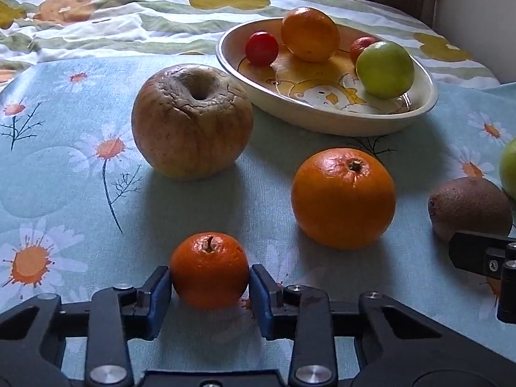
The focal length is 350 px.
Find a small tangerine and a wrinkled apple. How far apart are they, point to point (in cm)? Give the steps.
Small tangerine: at (210, 269), depth ≈ 13.9 cm
Wrinkled apple: at (192, 121), depth ≈ 17.7 cm
Gap across the image ≈ 6.8 cm
Depth gap = 17.7 − 13.9 = 3.8 cm
Distance = √(gap across the image² + depth gap²) = √(6.8² + 3.8²) = 7.8 cm
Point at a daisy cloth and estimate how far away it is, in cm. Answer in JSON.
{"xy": [53, 198], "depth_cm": 21.1}
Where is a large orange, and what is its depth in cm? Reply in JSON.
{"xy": [344, 197], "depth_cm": 15.9}
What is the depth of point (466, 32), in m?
0.951
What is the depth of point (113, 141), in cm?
25.0
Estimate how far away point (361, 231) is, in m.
0.163
